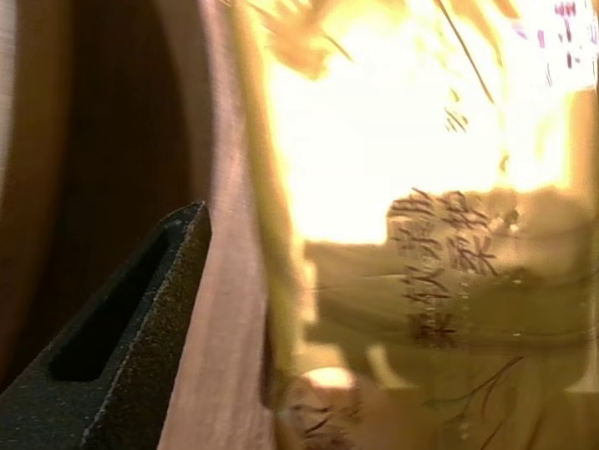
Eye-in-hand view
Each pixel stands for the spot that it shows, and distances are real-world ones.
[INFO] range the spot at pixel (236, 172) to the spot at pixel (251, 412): 9.2 cm
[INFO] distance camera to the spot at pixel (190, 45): 19.9 cm
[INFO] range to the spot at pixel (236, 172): 20.3 cm
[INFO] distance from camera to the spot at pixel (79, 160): 20.4 cm
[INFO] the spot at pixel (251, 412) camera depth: 21.2 cm
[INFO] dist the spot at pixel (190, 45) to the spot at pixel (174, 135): 3.2 cm
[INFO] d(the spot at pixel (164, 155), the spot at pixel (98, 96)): 2.9 cm
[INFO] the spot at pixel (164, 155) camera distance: 20.4 cm
